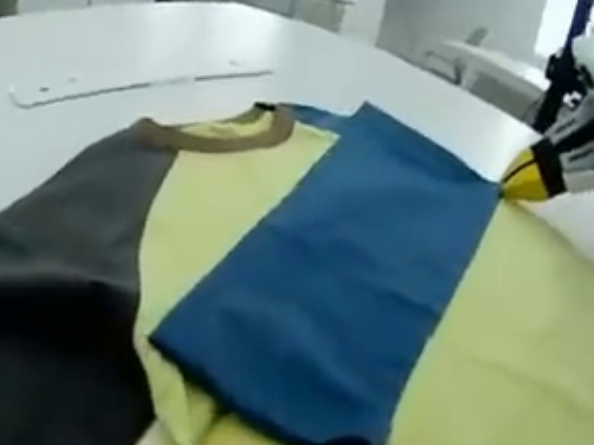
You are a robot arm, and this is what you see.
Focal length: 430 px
point (129, 101) depth (cm): 34.9
point (464, 201) depth (cm): 31.7
point (284, 80) depth (cm): 49.1
point (503, 256) depth (cm): 27.5
point (250, 248) depth (cm): 19.9
point (431, 276) depth (cm): 22.8
point (513, 335) camera distance (cm): 21.1
